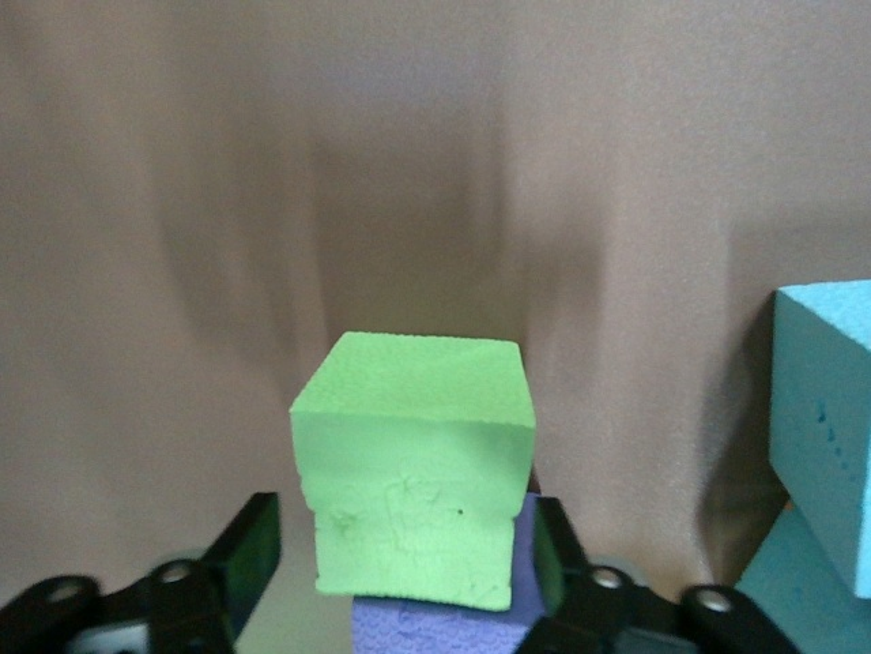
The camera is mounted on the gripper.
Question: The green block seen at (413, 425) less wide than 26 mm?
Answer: no

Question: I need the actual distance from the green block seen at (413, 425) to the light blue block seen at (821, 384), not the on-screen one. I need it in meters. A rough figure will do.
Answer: 0.10 m

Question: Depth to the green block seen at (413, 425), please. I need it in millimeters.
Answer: 128 mm

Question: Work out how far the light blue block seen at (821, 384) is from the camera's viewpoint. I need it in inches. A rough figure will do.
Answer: 5 in

